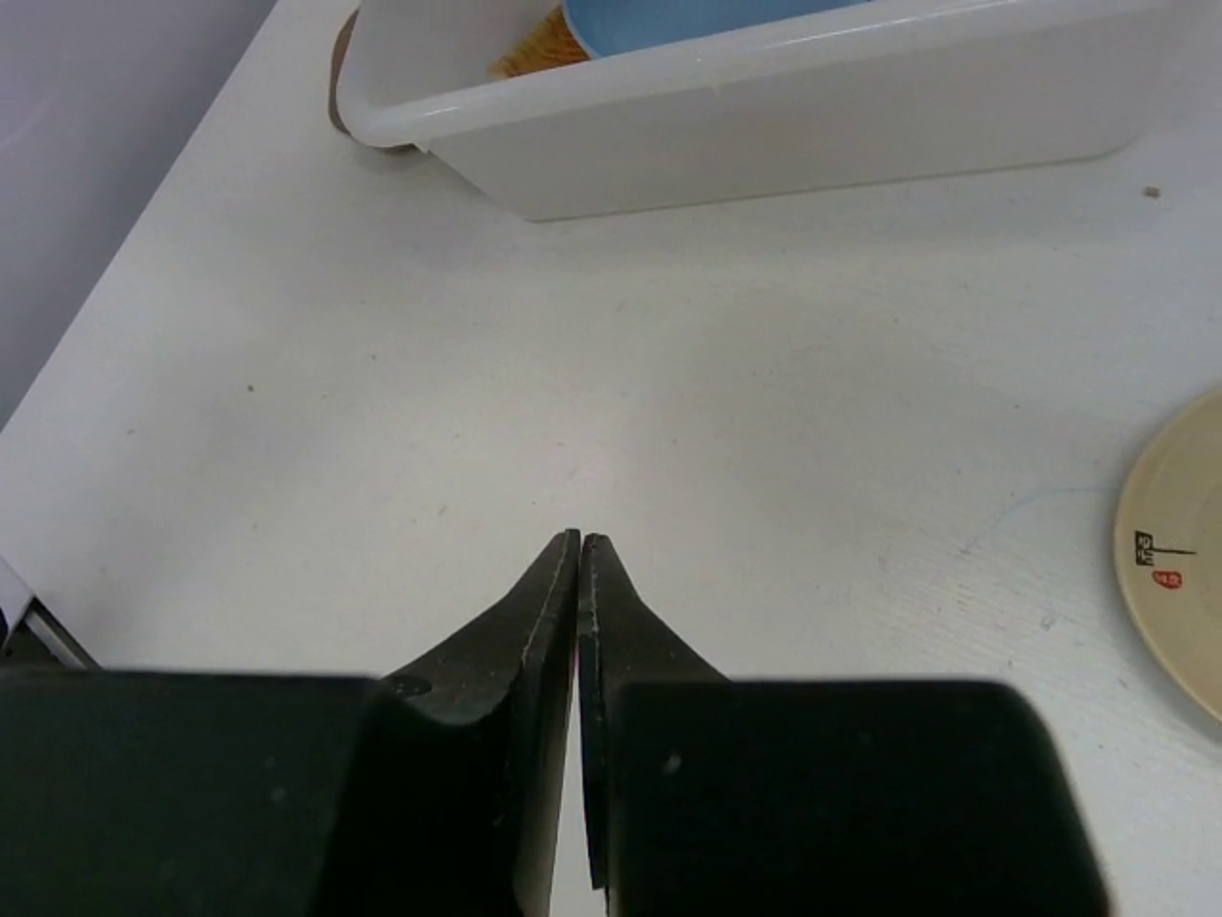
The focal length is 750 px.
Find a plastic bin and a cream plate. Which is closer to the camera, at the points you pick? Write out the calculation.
Plastic bin: pixel (800, 134), depth ≈ 33.4 cm
Cream plate: pixel (1175, 554), depth ≈ 27.5 cm
Compare the depths: 27.5 < 33.4
Closer: cream plate
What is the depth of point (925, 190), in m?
0.365
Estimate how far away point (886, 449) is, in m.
0.335
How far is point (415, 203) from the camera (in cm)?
51.1
